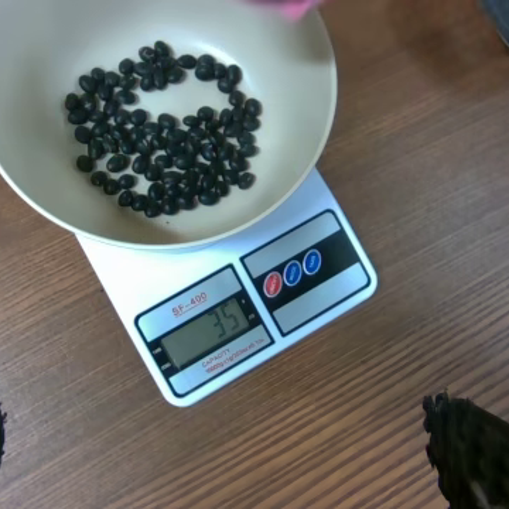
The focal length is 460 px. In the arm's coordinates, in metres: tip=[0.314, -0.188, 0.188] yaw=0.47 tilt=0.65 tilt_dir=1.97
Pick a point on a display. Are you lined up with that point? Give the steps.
Display: pixel (214, 327)
Going straight down, the gripper lands at: (207, 369)
Offset right in the image ≈ 0.004 m
Offset up in the image ≈ 0.025 m
Image right, in the arm's axes = (cos(yaw), sin(yaw)) = (cos(0.47), sin(0.47)) = (0.892, 0.453)
Image up, in the arm's axes = (-sin(yaw), cos(yaw)) = (-0.453, 0.892)
Move = offset right × image right + offset up × image up = 0.004 × (0.892, 0.453) + 0.025 × (-0.453, 0.892) = (-0.008, 0.024) m
Target = tip + move = (0.314, -0.188) + (-0.008, 0.024) = (0.306, -0.164) m
Distance to move = √((-0.008)² + 0.024²) = 0.025 m
Lined up (within 0.02 m)? 0.025 ≥ 0.02, so no
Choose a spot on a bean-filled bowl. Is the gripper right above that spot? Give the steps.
Bean-filled bowl: pixel (154, 103)
Going straight down, the gripper lands at: (207, 369)
Offset right in the image ≈ -0.035 m
Offset up in the image ≈ 0.156 m
Image right, in the arm's axes = (cos(yaw), sin(yaw)) = (cos(0.47), sin(0.47)) = (0.892, 0.453)
Image up, in the arm's axes = (-sin(yaw), cos(yaw)) = (-0.453, 0.892)
Move = offset right × image right + offset up × image up = -0.035 × (0.892, 0.453) + 0.156 × (-0.453, 0.892) = (-0.102, 0.123) m
Target = tip + move = (0.314, -0.188) + (-0.102, 0.123) = (0.212, -0.065) m
Distance to move = √((-0.102)² + 0.123²) = 0.160 m
Lined up (within 0.02 m)? 0.160 ≥ 0.02, so no
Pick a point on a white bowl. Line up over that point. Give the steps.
White bowl: pixel (47, 40)
Going straight down, the gripper lands at: (207, 369)
Offset right in the image ≈ -0.091 m
Offset up in the image ≈ 0.175 m
Image right, in the arm's axes = (cos(yaw), sin(yaw)) = (cos(0.47), sin(0.47)) = (0.892, 0.453)
Image up, in the arm's axes = (-sin(yaw), cos(yaw)) = (-0.453, 0.892)
Move = offset right × image right + offset up × image up = -0.091 × (0.892, 0.453) + 0.175 × (-0.453, 0.892) = (-0.160, 0.115) m
Target = tip + move = (0.314, -0.188) + (-0.160, 0.115) = (0.154, -0.073) m
Distance to move = √((-0.160)² + 0.115²) = 0.197 m
Lined up to begin with (within 0.02 m)? 0.197 ≥ 0.02, so no
